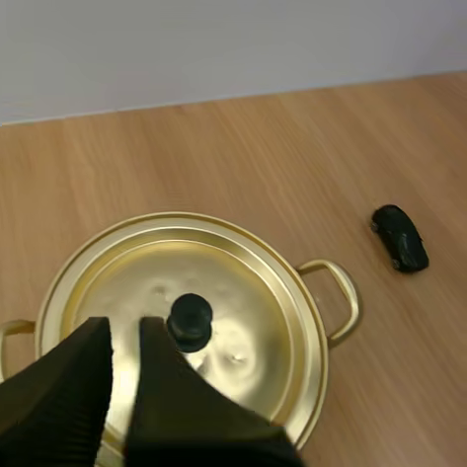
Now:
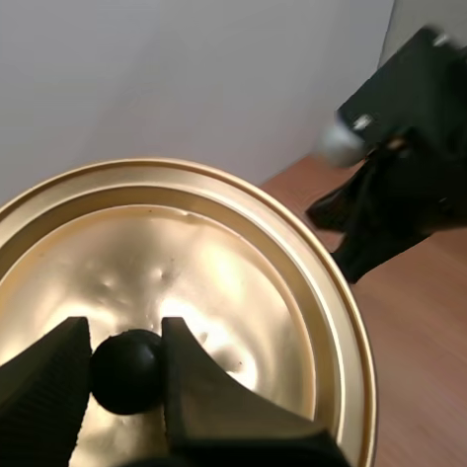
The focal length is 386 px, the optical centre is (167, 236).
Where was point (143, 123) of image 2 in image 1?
out of view
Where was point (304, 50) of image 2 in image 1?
out of view
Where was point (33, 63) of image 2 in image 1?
out of view
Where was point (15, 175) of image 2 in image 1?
out of view
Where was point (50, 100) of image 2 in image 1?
out of view
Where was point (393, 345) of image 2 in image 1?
[460, 308]
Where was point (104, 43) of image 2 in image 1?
out of view
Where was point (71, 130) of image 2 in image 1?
out of view
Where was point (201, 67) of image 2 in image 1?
out of view
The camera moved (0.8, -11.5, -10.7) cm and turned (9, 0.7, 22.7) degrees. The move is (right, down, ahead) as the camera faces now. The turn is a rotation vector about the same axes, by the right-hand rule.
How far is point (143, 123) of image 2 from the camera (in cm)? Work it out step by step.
Same point in image 1: out of view, so can't triangulate
Estimated depth: about 43.6 cm
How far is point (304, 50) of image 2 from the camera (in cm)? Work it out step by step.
Same point in image 1: out of view, so can't triangulate
Estimated depth: about 52.6 cm
